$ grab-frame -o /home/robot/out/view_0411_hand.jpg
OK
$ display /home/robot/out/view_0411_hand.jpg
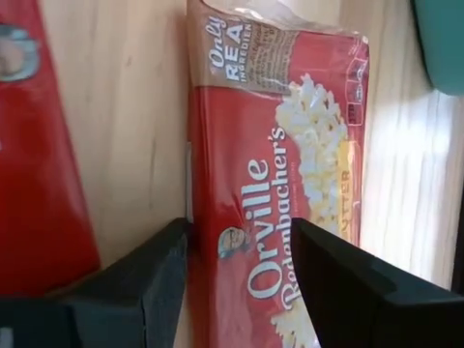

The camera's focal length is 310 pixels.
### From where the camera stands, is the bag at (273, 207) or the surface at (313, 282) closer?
The surface at (313, 282)

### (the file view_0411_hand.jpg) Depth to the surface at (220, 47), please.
9.7 centimeters

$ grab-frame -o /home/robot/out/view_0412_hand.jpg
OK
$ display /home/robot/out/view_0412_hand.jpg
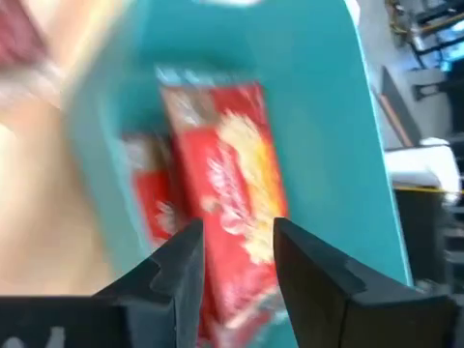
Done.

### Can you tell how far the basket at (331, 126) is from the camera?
23.4 centimeters

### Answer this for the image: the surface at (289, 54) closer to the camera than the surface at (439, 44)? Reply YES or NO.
YES

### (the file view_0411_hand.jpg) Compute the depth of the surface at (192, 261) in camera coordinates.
10.3 centimeters

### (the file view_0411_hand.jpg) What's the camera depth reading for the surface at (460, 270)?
34.1 centimeters

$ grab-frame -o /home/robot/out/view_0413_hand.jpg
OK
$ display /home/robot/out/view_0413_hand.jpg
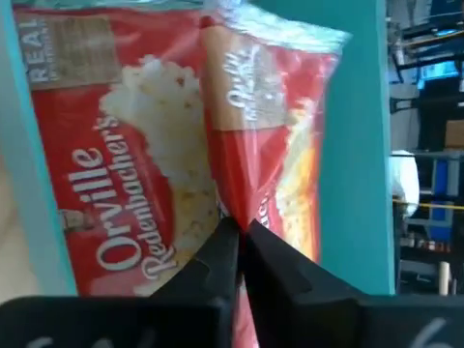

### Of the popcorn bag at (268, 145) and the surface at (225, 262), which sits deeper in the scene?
The popcorn bag at (268, 145)

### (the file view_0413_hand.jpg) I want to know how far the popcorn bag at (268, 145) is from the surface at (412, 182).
219.0 centimeters

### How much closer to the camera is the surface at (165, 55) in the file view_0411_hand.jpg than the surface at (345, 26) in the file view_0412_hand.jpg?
10.7 centimeters

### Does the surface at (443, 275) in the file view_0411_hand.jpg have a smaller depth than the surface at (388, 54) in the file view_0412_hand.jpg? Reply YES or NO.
YES

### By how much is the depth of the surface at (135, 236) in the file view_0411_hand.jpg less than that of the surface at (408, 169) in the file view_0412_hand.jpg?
193.7 centimeters

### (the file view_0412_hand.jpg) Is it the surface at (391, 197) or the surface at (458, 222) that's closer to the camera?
The surface at (391, 197)

